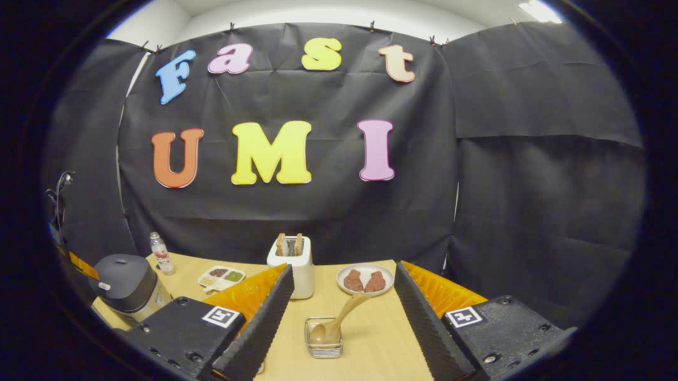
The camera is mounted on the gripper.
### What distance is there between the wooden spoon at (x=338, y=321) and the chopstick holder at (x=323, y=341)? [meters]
0.063 metres

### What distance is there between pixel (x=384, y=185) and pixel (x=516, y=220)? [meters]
0.654 metres

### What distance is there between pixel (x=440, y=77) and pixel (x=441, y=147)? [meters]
0.535 metres

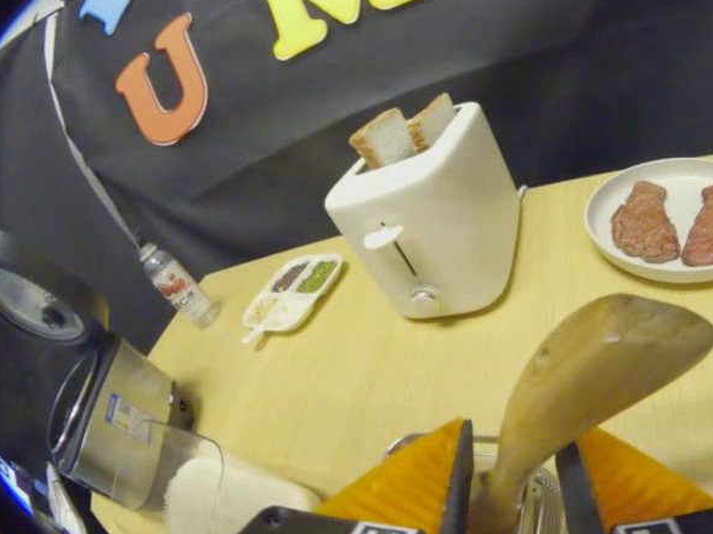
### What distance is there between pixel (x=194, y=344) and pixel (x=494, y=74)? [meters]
0.728 metres

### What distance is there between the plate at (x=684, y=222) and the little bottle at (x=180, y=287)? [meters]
0.752 metres

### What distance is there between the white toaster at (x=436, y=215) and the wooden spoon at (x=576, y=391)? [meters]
0.246 metres

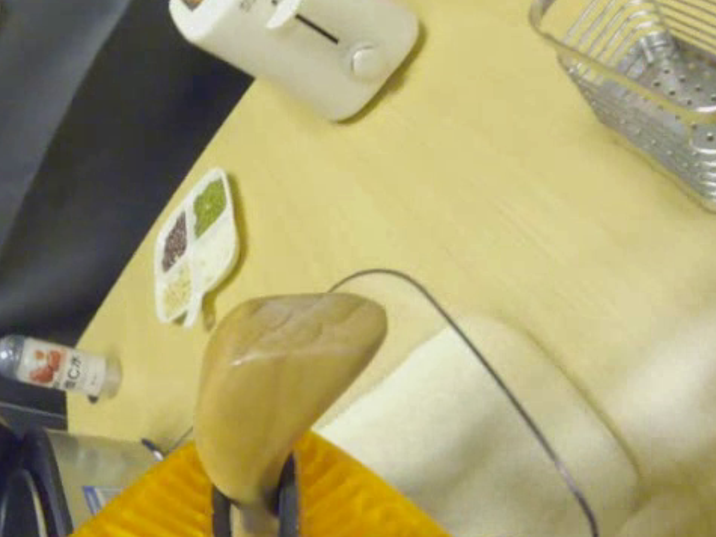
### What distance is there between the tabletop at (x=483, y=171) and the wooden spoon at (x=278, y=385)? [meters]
0.254 metres

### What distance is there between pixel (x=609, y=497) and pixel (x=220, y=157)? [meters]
0.564 metres

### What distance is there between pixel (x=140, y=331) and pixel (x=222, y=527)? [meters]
0.559 metres

